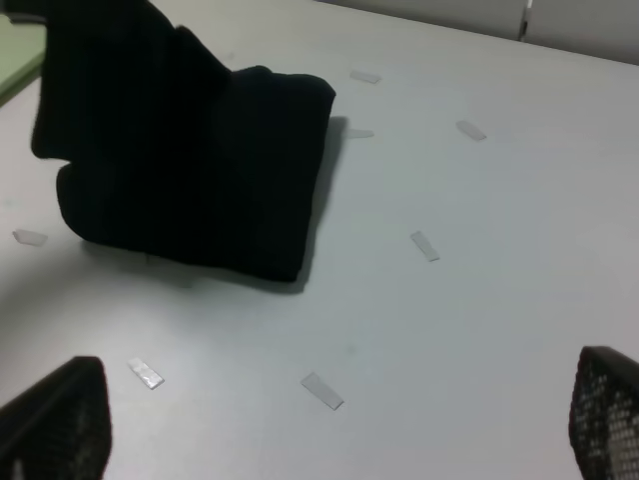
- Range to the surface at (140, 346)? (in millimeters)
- Roughly 433 millimeters
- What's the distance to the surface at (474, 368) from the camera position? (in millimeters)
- Roughly 413 millimeters
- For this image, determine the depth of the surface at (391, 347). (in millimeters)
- Roughly 426 millimeters
